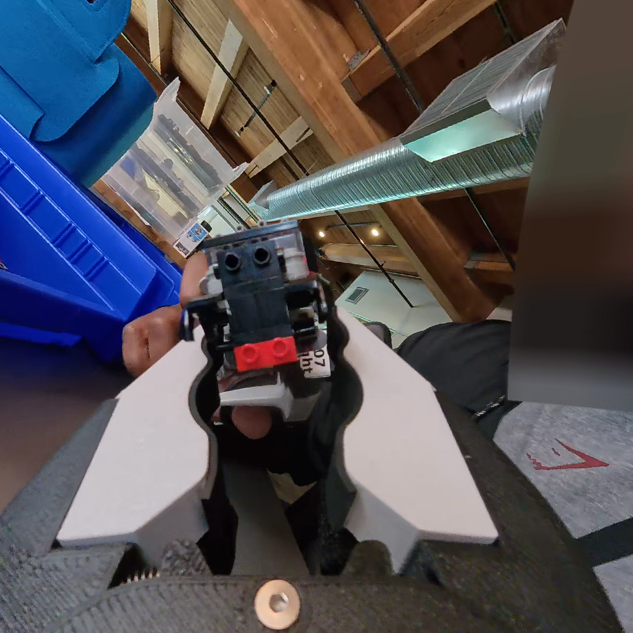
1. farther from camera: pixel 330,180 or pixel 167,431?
Pixel 330,180
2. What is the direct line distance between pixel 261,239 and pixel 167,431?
6.9 cm
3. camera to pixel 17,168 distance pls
33.3 cm
